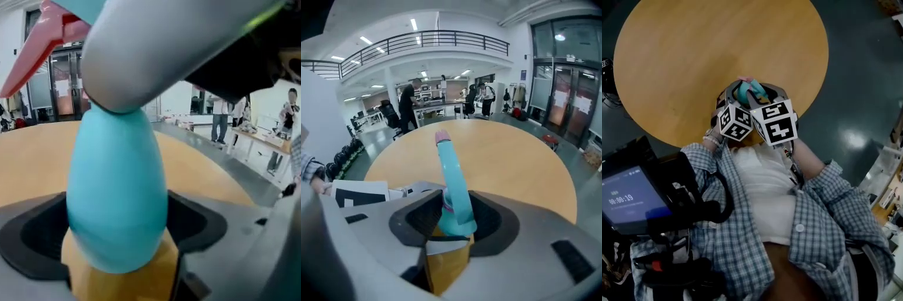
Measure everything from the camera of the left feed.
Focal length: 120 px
Depth reading at pixel column 173, row 150? In centimeters, please.
Approx. 32.9 cm
Which one is deeper in the image, pixel column 182, row 176 or pixel column 183, row 152?
Pixel column 183, row 152
Tell me how far into the scene pixel column 195, row 158 sits, measured from the camera. In centimeters, please.
Approx. 29.7 cm
Which one is closer to the lens, pixel column 182, row 147 or pixel column 177, row 177, in this image?
Pixel column 177, row 177
Work out how far pixel column 189, row 153 is from the camera's viewpoint. In centimeters, please.
Approx. 32.2 cm
Distance between pixel column 183, row 152 and pixel column 182, row 147 please
In centimeters, please.
Approx. 2.6 cm
What distance is there between pixel column 173, row 150 and pixel column 177, row 177? In centimeters, please.
Approx. 11.8 cm
